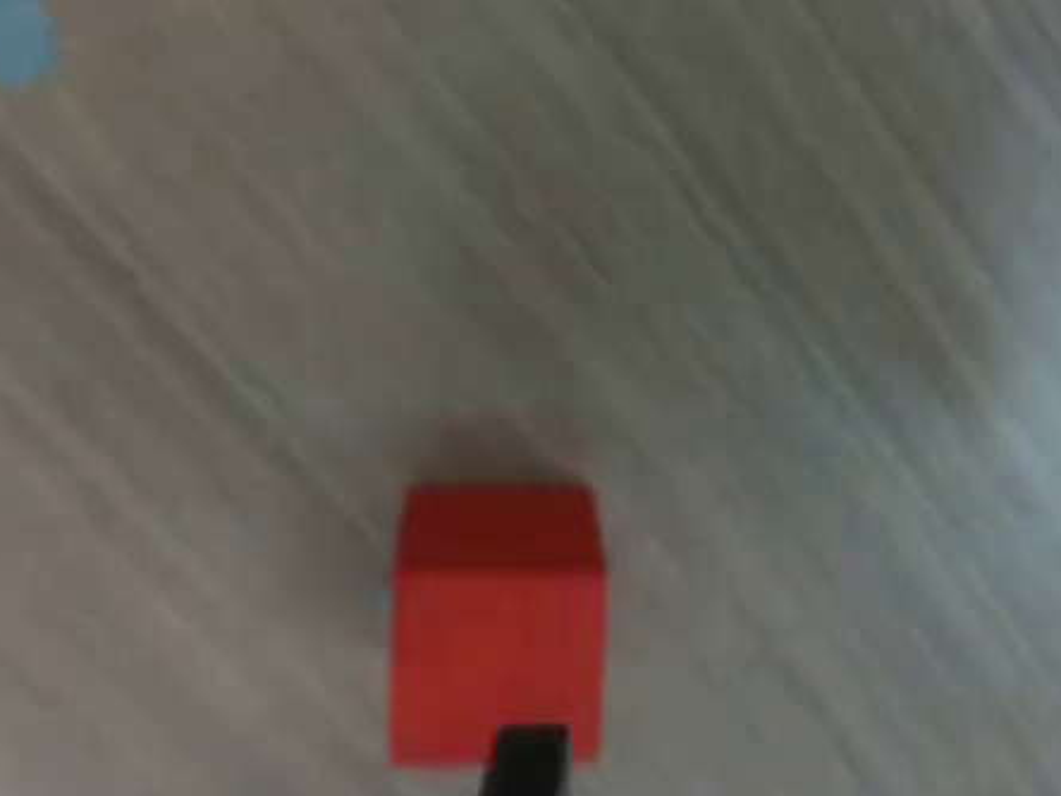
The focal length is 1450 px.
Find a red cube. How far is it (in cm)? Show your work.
Pixel: (500, 627)
Endpoints: (393, 625), (605, 625)
Apparent size = 605 − 393 = 212 px
Real size ≈ 2.5 cm
Depth = focal length × real size / apparent size = 1450 × 2.5 / 212 = 17.1 cm
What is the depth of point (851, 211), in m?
0.19
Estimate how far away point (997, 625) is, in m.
0.21
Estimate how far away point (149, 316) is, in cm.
18.3
